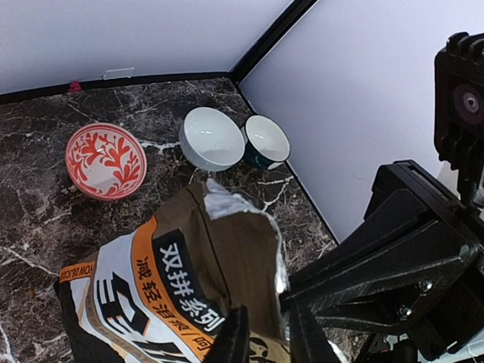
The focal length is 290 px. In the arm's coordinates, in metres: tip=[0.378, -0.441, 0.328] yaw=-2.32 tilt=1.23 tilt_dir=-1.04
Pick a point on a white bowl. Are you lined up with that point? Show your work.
White bowl: pixel (211, 136)
Spot straight below the gripper: (203, 330)
Gap right in the picture: about 0.081 m
Gap up in the picture: about 0.355 m
Picture right, in the arm's axes = (cos(yaw), sin(yaw)) = (cos(-2.32), sin(-2.32)) = (-0.681, -0.732)
Picture up, in the arm's axes = (-sin(yaw), cos(yaw)) = (0.732, -0.681)
Move = gap right * picture right + gap up * picture up = 0.081 * (-0.681, -0.732) + 0.355 * (0.732, -0.681) = (0.205, -0.301) m
Target = tip + move = (0.378, -0.441) + (0.205, -0.301) = (0.583, -0.742) m
Length of the move = sqrt(0.205^2 + (-0.301)^2) = 0.364 m
Lined up (within 0.02 m)? 0.364 >= 0.02, so no
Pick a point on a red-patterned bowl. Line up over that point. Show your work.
Red-patterned bowl: pixel (105, 158)
Spot straight below the gripper: (203, 330)
Gap right in the picture: about -0.075 m
Gap up in the picture: about 0.236 m
Picture right, in the arm's axes = (cos(yaw), sin(yaw)) = (cos(-2.32), sin(-2.32)) = (-0.681, -0.732)
Picture up, in the arm's axes = (-sin(yaw), cos(yaw)) = (0.732, -0.681)
Move = gap right * picture right + gap up * picture up = -0.075 * (-0.681, -0.732) + 0.236 * (0.732, -0.681) = (0.224, -0.106) m
Target = tip + move = (0.378, -0.441) + (0.224, -0.106) = (0.602, -0.547) m
Length of the move = sqrt(0.224^2 + (-0.106)^2) = 0.248 m
Lined up to begin with (within 0.02 m)? 0.248 >= 0.02, so no
